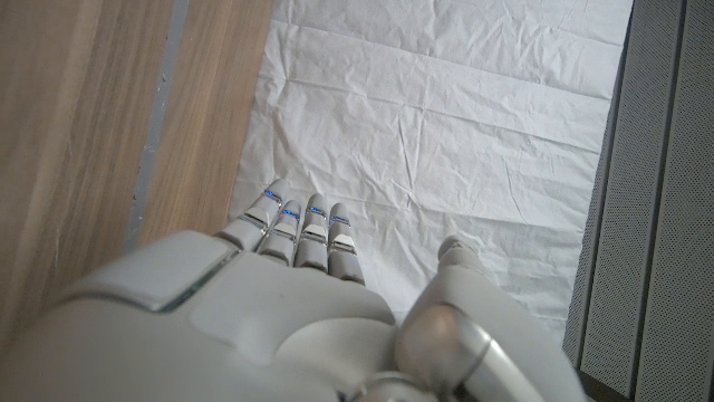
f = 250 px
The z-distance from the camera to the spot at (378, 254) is 53 centimetres.
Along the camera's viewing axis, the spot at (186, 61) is 26 centimetres out.
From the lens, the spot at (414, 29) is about 54 centimetres away.
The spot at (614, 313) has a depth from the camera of 111 centimetres.
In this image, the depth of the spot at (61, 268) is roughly 17 centimetres.
